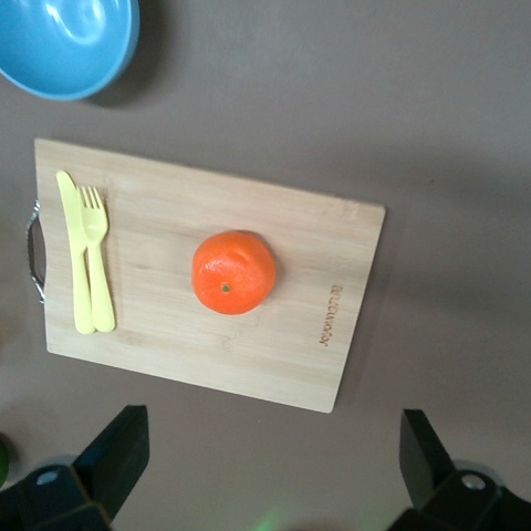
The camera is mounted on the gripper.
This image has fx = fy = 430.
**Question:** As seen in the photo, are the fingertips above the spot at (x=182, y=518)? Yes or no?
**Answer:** Yes.

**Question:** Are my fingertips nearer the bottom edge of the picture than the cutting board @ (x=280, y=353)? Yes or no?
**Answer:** Yes.

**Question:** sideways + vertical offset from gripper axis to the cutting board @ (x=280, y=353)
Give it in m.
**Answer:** You'd move 0.013 metres to the left and 0.052 metres down.

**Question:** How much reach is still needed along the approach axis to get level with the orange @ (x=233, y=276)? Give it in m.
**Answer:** 0.211 metres forward.

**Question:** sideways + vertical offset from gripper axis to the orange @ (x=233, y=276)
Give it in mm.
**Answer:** To line the gripper up with the orange @ (x=233, y=276) in its own frame, it should move 49 millimetres to the left and 39 millimetres up.

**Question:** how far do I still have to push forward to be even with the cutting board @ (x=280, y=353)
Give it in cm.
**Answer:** The cutting board @ (x=280, y=353) is 29.1 centimetres ahead.

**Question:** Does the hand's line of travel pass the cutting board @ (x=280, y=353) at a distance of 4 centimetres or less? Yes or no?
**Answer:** No

